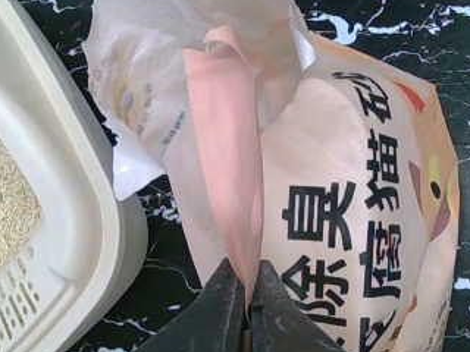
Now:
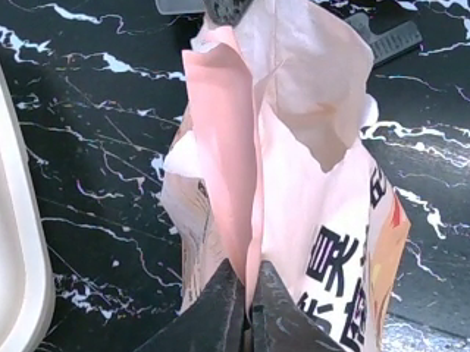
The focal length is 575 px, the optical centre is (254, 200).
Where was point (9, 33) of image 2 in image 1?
out of view
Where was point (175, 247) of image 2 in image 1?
hidden
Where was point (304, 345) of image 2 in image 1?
on the gripper
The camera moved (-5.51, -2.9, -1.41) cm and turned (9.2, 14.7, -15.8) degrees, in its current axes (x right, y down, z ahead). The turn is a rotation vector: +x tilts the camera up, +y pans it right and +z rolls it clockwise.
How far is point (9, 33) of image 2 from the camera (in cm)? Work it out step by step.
Match in image 1: out of view, so can't triangulate
Depth ≈ 49.8 cm
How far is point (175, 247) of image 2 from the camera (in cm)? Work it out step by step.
Match in image 1: hidden, so can't triangulate
Depth ≈ 42.2 cm
